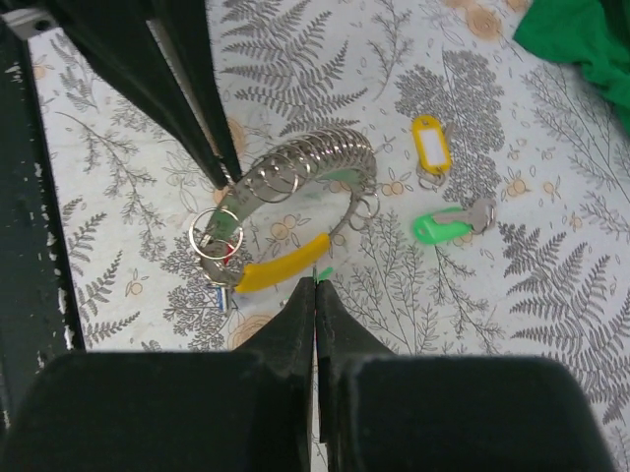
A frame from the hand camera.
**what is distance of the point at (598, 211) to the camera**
29 cm

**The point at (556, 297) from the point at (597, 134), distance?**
14 cm

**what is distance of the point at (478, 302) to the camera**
27 cm

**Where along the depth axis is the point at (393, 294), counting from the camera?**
27 cm

